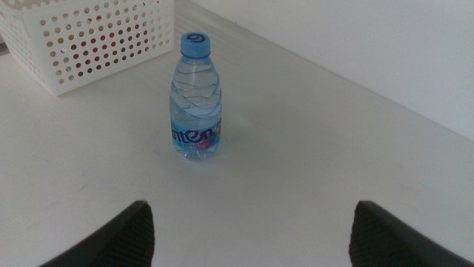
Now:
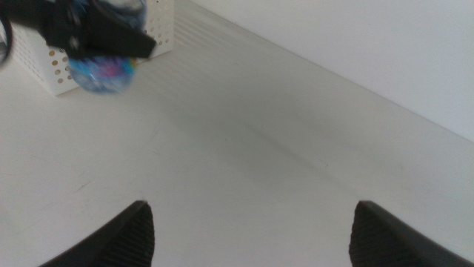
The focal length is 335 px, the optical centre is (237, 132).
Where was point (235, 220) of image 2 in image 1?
[237, 222]
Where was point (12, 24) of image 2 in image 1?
moved
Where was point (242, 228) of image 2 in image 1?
[244, 231]
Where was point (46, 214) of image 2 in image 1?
[38, 215]
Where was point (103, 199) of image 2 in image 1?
[98, 200]
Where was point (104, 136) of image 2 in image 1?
[100, 135]
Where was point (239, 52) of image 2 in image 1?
[239, 51]
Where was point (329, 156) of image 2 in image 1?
[333, 156]
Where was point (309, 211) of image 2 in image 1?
[313, 212]
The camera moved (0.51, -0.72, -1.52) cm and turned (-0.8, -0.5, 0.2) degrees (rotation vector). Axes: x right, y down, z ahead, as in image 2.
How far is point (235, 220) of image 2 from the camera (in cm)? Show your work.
Same point in image 1: (237, 222)
Lens distortion: small
Corrected for the turn = (237, 222) rotated by (0.8, 0.5, -0.2) degrees = (240, 217)
Parallax in x = 240 - 235 = 5 px, too small to triangulate
Depth by eye ≈ 39.8 cm
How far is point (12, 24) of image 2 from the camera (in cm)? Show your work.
Same point in image 1: it moved, so can't triangulate
Depth by eye ≈ 26.4 cm
